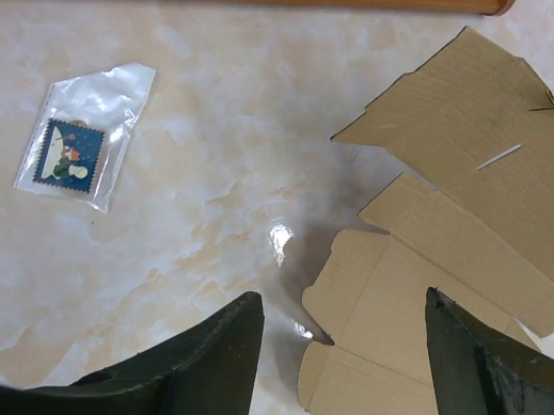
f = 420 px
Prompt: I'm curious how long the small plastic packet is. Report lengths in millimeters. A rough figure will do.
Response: 81 mm

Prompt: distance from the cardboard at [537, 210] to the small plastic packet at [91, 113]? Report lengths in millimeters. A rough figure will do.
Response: 295 mm

